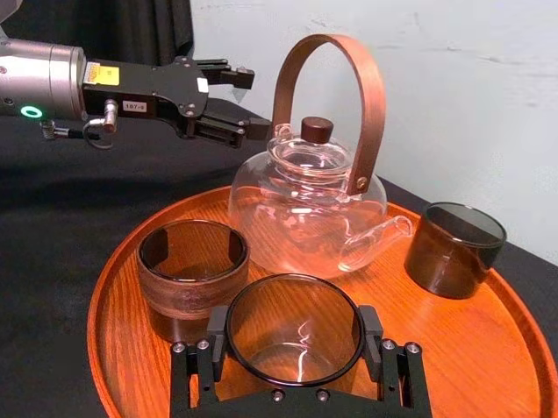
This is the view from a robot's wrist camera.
Depth of the surface at (312, 287) from the viewer?
1. 104 mm 2. 185 mm 3. 329 mm
=> 2
Depth of the surface at (531, 43) from the viewer?
1. 1461 mm 2. 3009 mm 3. 344 mm 4. 709 mm
=> 3
Depth of the surface at (187, 258) from the viewer?
1. 375 mm 2. 261 mm 3. 538 mm 4. 182 mm
=> 2
Depth of the surface at (113, 273) from the viewer?
1. 271 mm 2. 529 mm 3. 1033 mm
=> 1
Depth of the surface at (487, 204) from the viewer?
1. 411 mm 2. 598 mm
=> 1
Depth of the surface at (484, 379) from the viewer?
1. 227 mm 2. 120 mm
=> 1
what is distance of the surface at (484, 325) to the camera
1. 268 mm 2. 419 mm
=> 1
Estimate how far the surface at (113, 273) lies from the surface at (187, 258) in the physical scene.
1. 34 mm 2. 63 mm 3. 18 mm 4. 118 mm
=> 2
